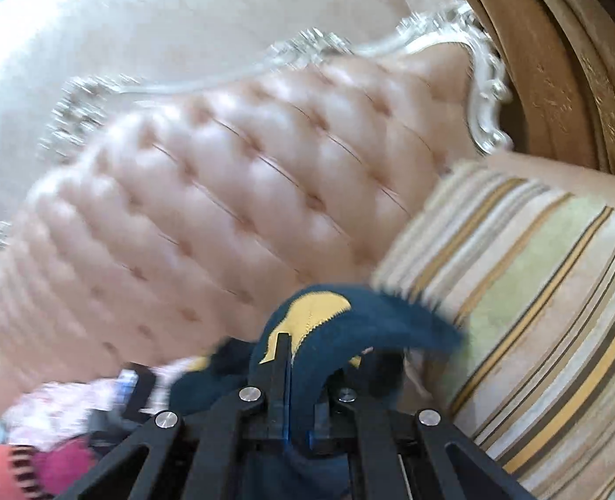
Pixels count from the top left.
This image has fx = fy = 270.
[request] Find the distance between the surface at (92, 99) and the camera.
[reply] 49.8 cm
[request] Measure how far the surface at (82, 289) and the surface at (296, 204) are from each other.
[reply] 55.6 cm
[request] Let me know the depth of the surface at (209, 234).
[reply] 47.3 cm
